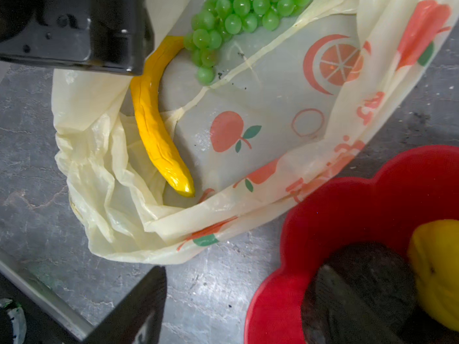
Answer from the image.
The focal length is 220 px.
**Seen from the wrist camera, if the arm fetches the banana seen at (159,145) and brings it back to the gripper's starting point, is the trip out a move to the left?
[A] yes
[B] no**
A

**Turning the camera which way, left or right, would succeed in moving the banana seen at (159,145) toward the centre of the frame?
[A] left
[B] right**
A

